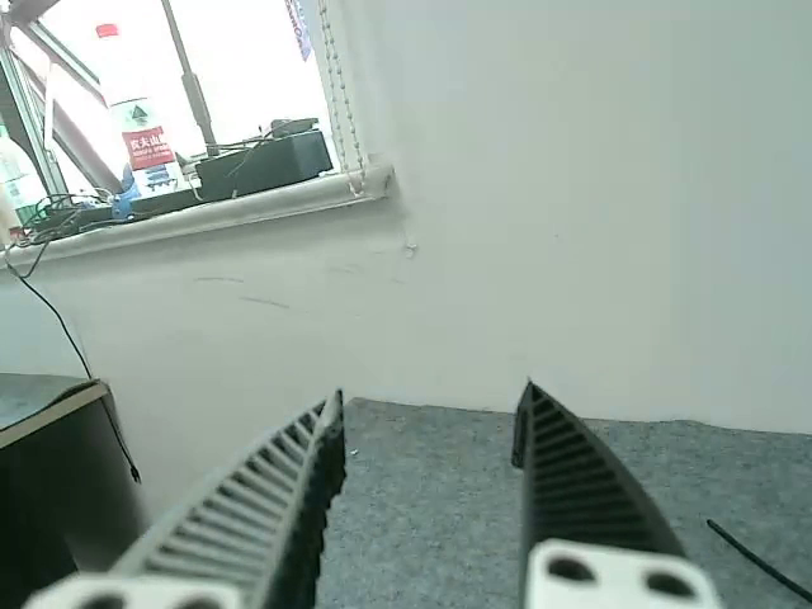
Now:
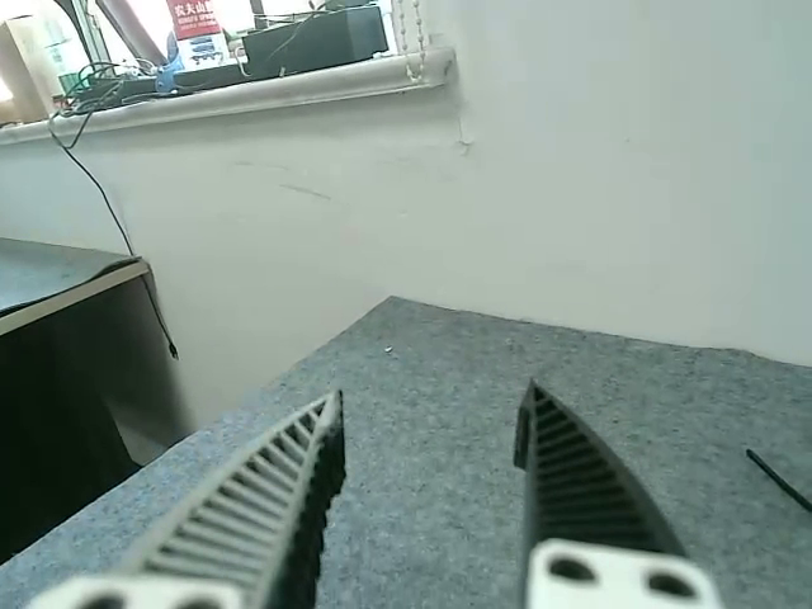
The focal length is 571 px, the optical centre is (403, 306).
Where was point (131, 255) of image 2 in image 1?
[89, 378]
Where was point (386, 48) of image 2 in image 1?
[330, 167]
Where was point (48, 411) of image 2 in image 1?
[3, 551]
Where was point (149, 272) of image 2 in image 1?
[108, 393]
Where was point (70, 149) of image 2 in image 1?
[26, 278]
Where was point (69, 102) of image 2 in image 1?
[25, 232]
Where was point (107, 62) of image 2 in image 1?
[64, 193]
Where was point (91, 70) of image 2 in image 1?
[49, 201]
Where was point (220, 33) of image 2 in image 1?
[174, 162]
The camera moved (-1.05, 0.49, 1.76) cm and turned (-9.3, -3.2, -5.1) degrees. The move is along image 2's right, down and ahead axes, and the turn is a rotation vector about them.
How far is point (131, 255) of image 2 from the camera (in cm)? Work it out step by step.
In image 1: (89, 378)
Lens distortion: small
With the camera's turn undone = (89, 378) rotated by (9.3, 3.2, 5.1) degrees = (129, 258)
Disparity in y = 258 - 255 = 3 px, too small to triangulate
Depth by eye: about 107.0 cm
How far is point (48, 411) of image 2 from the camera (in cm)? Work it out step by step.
In image 1: (3, 551)
Lens distortion: small
With the camera's turn undone = (3, 551) rotated by (9.3, 3.2, 5.1) degrees = (52, 410)
Disparity in x = 52 - 48 = 4 px, too small to triangulate
Depth by eye: about 104.5 cm
